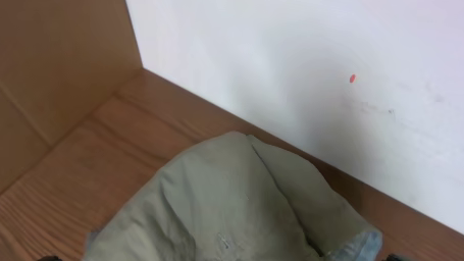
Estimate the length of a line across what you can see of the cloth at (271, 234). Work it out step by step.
True span ≈ 29.8 cm
Opposite edges: (96, 235), (379, 234)
Span in the image = √((379 − 96)² + (235 − 234)²) = 283 px
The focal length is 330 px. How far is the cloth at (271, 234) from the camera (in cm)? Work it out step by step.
Depth = focal length × true span / span in the image = 330 × 29.8 / 283 = 34.7 cm
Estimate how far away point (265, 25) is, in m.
0.389
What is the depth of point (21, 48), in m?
0.391
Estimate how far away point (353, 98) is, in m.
0.392
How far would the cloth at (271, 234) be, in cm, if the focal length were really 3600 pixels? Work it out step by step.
Depth = focal length × true span / span in the image = 3600 × 29.8 / 283 = 379.1 cm
